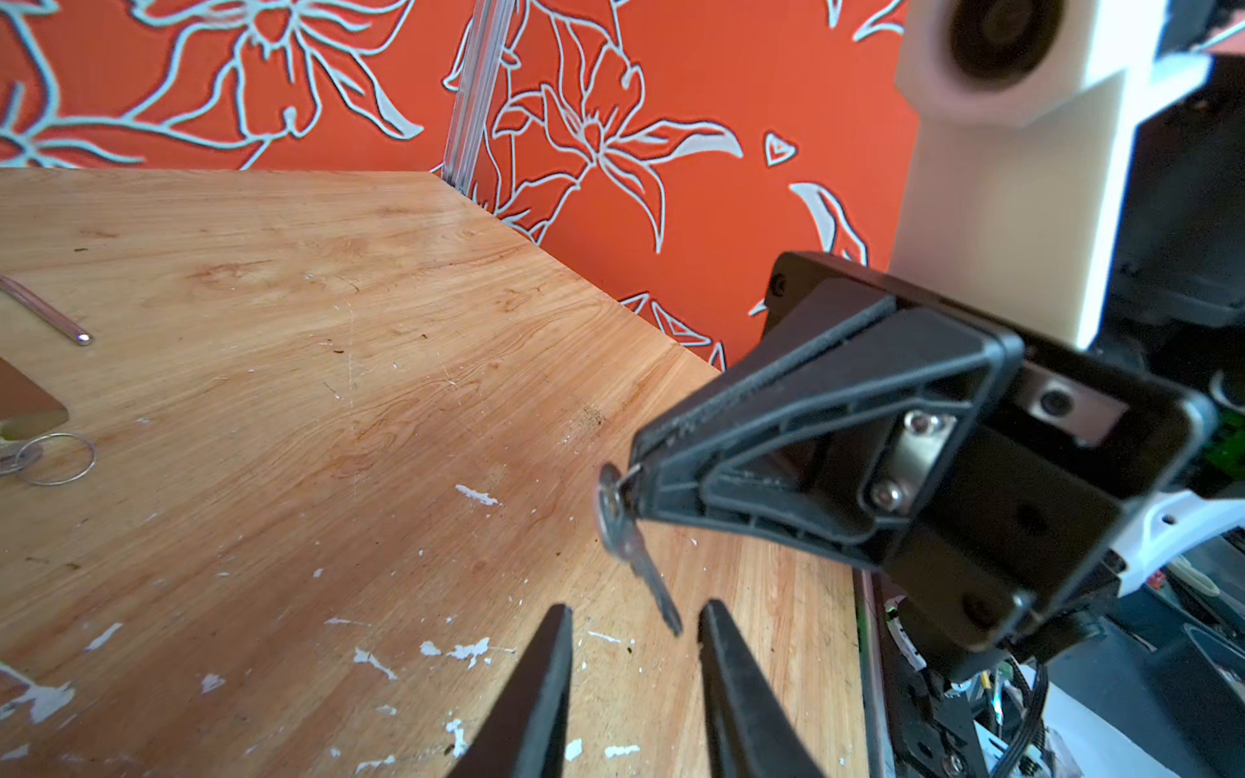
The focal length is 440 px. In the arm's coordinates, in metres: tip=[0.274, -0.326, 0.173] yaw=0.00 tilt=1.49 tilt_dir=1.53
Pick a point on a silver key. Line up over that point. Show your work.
Silver key: pixel (617, 513)
Spot straight below the gripper: below the image
Offset right in the image ≈ -0.011 m
Offset up in the image ≈ 0.008 m
Image right, in the arm's axes = (cos(yaw), sin(yaw)) = (cos(0.00), sin(0.00)) = (1.000, 0.000)
Image up, in the arm's axes = (-sin(yaw), cos(yaw)) = (0.000, 1.000)
Move = offset right × image right + offset up × image up = -0.011 × (1.000, 0.000) + 0.008 × (0.000, 1.000) = (-0.011, 0.008) m
Goal = tip + move = (0.274, -0.326) + (-0.011, 0.008) = (0.263, -0.318) m
Length of the move = √((-0.011)² + 0.008²) = 0.014 m
Lined up to begin with (within 0.02 m)? 0.014 < 0.02, so yes
